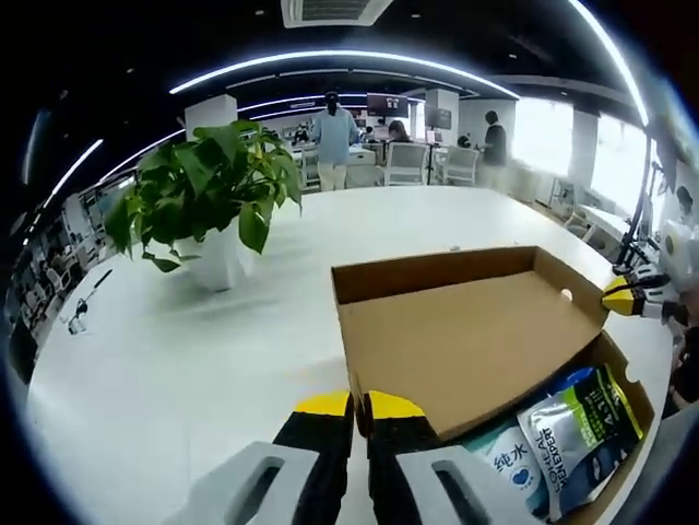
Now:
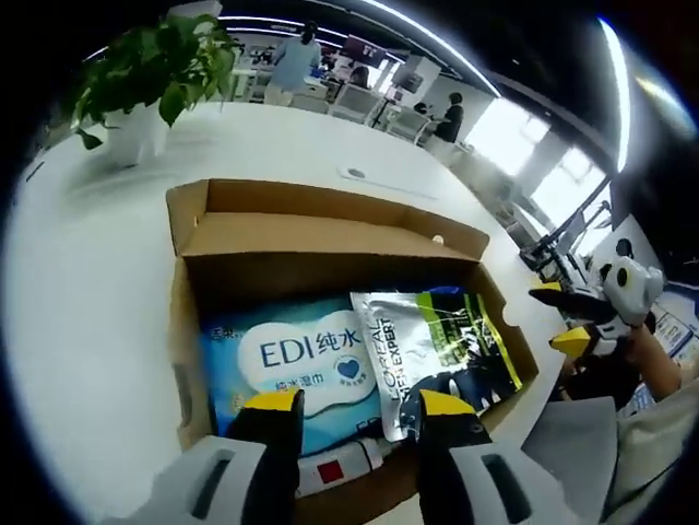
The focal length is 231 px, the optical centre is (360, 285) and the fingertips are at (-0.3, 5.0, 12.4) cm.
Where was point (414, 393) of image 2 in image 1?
[569, 481]
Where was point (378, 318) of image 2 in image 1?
[540, 429]
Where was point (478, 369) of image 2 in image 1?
[612, 437]
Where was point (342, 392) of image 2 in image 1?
[517, 496]
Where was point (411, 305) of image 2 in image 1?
[561, 406]
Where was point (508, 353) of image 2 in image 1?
[632, 409]
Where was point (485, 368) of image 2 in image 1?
[616, 434]
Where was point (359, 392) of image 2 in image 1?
[529, 491]
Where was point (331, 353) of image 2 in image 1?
[507, 470]
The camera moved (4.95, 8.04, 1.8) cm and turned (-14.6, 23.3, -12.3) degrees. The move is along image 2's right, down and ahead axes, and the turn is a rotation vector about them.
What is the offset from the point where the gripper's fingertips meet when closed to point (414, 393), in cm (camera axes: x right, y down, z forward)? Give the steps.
Match in image 1: (569, 481)
Lens distortion: too large to triangulate
Estimated depth ≈ 14.2 cm
Right of the camera ≈ 3.7 cm
Down from the camera ≈ 7.4 cm
Offset = (right, down, depth) − fingertips = (3.7, 7.4, 14.2) − (-0.3, 5.0, 12.4) = (4.0, 2.4, 1.8) cm
Between the fingers? no
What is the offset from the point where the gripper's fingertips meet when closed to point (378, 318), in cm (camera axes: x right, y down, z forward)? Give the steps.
Match in image 1: (540, 429)
Lens distortion: too large to triangulate
Estimated depth ≈ 17.8 cm
Right of the camera = (x − centre x) × depth / focal length = (378 − 360) × 17.8 / 231 = 1.4 cm
Down from the camera = (y − centre y) × depth / focal length = (318 − 285) × 17.8 / 231 = 2.5 cm
Offset = (right, down, depth) − fingertips = (1.4, 2.5, 17.8) − (-0.3, 5.0, 12.4) = (1.7, -2.5, 5.4) cm
Between the fingers? no
